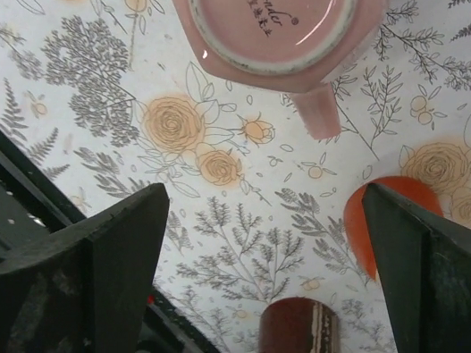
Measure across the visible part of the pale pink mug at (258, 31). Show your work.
Physical span: about 5.8 cm
Endpoints: (185, 31), (376, 31)
Apparent span = 376 - 185 = 191 px
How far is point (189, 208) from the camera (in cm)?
28.0
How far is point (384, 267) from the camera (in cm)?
12.4
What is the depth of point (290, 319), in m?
0.29
